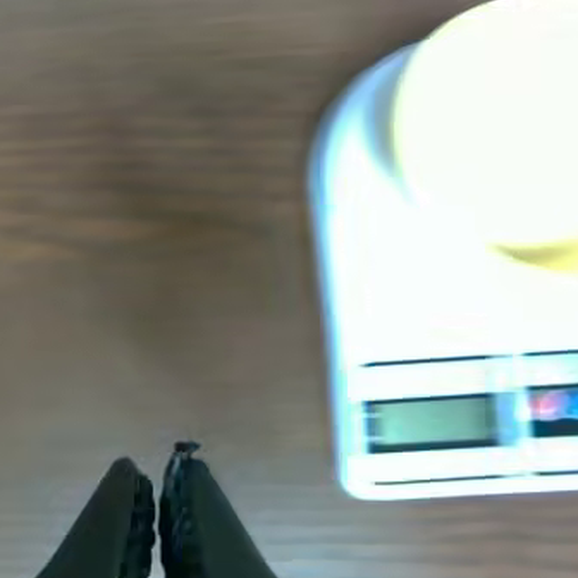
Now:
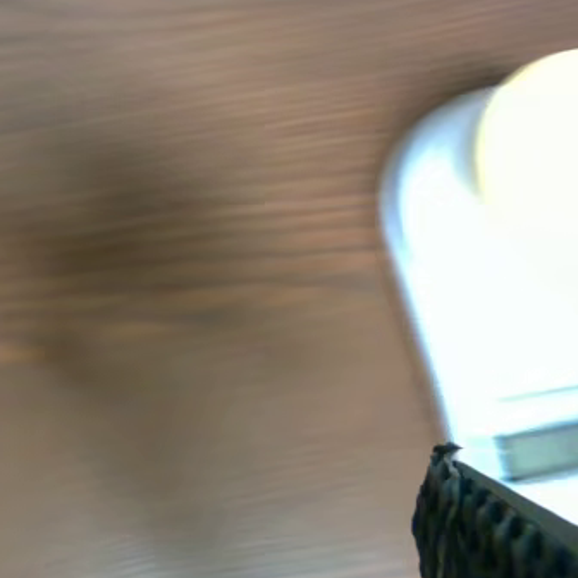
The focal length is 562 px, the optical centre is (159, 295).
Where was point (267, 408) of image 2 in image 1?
[163, 346]
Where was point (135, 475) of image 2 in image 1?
[24, 395]
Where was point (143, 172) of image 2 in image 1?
[78, 97]
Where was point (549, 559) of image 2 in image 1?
on the gripper
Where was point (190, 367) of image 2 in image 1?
[93, 297]
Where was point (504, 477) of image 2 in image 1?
[380, 439]
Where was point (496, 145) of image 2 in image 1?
[409, 95]
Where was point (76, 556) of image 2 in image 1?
out of view
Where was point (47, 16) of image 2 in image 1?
out of view
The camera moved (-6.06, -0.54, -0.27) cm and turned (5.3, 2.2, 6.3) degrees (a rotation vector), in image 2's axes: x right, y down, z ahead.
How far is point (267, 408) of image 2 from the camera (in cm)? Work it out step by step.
Match in image 1: (163, 346)
Lens distortion: small
With the camera's turn undone = (163, 346) rotated by (-5.3, -2.2, -6.3) degrees = (150, 399)
Shift in x = 150 - 267 = -117 px
Pixels from centre = 150 - 159 = -9 px
Depth = (focal length * move right - pixels from centre * move ahead) / shift = (562 * (-6.06) - (-9) * (-0.27)) / (-117) = (-3405.72 - 2.43) / (-117) = -3408.15 / (-117) = 29.1 cm
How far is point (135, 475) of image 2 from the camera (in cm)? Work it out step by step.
Match in image 1: (24, 395)
Lens distortion: small
With the camera's turn undone = (24, 395) rotated by (-5.3, -2.2, -6.3) degrees = (13, 467)
Shift in x = 13 - 135 = -122 px
Pixels from centre = 13 - 159 = -146 px
Depth = (focal length * move right - pixels from centre * move ahead) / shift = (562 * (-6.06) - (-146) * (-0.27)) / (-122) = (-3405.72 - 39.42) / (-122) = -3445.14 / (-122) = 28.2 cm
